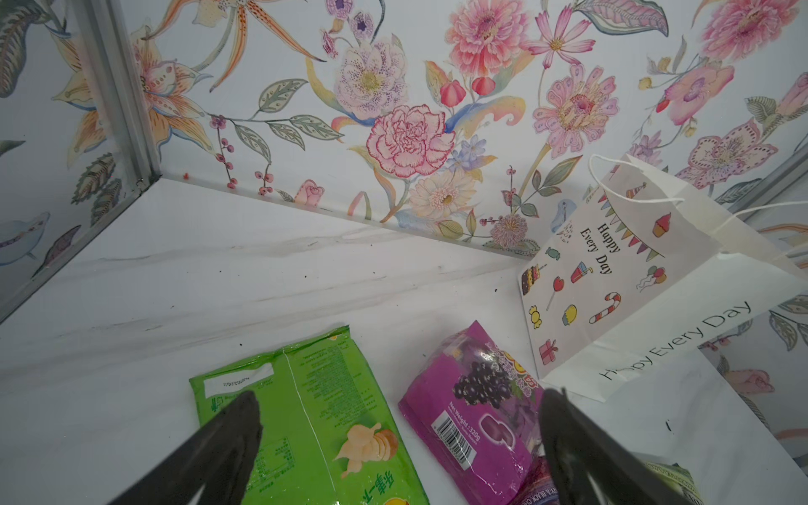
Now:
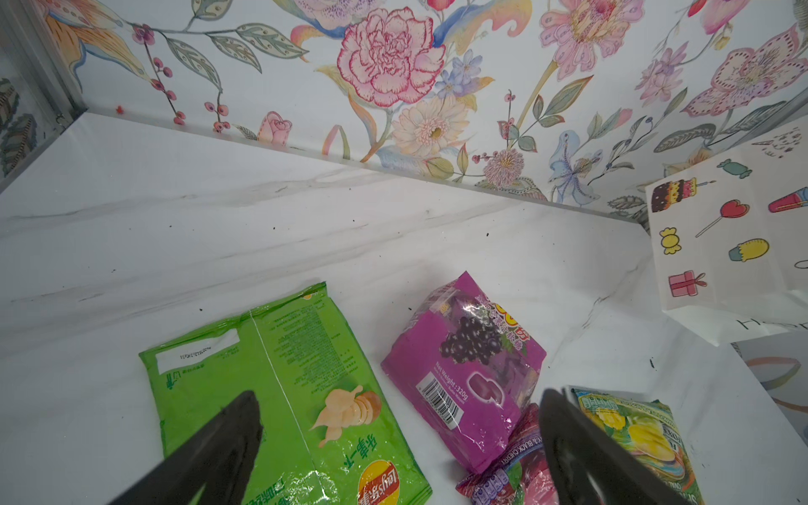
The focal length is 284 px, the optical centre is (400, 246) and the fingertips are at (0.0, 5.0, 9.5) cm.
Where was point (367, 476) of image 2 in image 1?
out of view
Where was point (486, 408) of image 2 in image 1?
[498, 449]
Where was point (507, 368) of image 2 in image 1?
[517, 413]
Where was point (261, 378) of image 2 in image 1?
[291, 409]
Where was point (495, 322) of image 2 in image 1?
[504, 369]
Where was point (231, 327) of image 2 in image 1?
[266, 361]
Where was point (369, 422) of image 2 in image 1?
[387, 459]
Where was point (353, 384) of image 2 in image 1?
[372, 421]
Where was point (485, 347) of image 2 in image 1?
[495, 392]
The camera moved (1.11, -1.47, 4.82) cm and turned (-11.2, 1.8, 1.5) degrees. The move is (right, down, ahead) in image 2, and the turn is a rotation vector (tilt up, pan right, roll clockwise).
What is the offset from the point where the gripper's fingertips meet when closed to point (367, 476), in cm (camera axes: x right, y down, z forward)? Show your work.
Match in image 1: out of view, so can't triangulate
Depth by eye ≈ 24.5 cm
Right of the camera ≈ -2.9 cm
Down from the camera ≈ 18.6 cm
Offset = (right, down, depth) - fingertips = (-2.9, 18.6, 24.5) - (0.0, 5.0, 9.5) = (-2.9, 13.6, 15.0) cm
Between the fingers? no
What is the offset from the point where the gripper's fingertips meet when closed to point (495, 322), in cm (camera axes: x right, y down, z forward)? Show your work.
Match in image 1: (504, 369)
Lens distortion: small, but non-square pixels can throw off triangulation
Depth by eye ≈ 31.7 cm
Right of the camera ≈ 10.6 cm
Down from the camera ≈ 8.0 cm
Offset = (right, down, depth) - fingertips = (10.6, 8.0, 31.7) - (0.0, 5.0, 9.5) = (10.6, 3.0, 22.2) cm
Between the fingers? no
